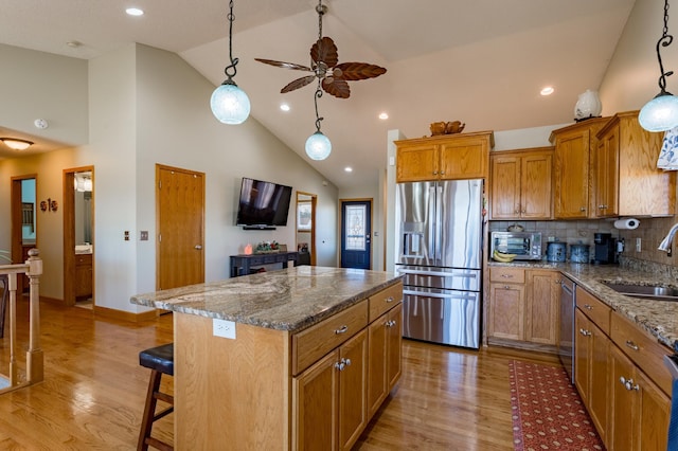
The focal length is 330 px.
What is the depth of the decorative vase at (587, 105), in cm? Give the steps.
Endpoints: (587, 89), (587, 119)
Real span ≈ 27.4 cm
Span in pixels = 119 − 89 = 30 px
Distance from the camera = focal length × real span ÷ span in pixels = 330 × 27.4 ÷ 30 = 301.4 cm
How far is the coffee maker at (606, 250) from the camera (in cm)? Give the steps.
Endpoints: (605, 232), (605, 264)
Real span ≈ 31.9 cm
Span in pixels = 264 − 232 = 32 px
Distance from the camera = focal length × real span ÷ span in pixels = 330 × 31.9 ÷ 32 = 329.0 cm
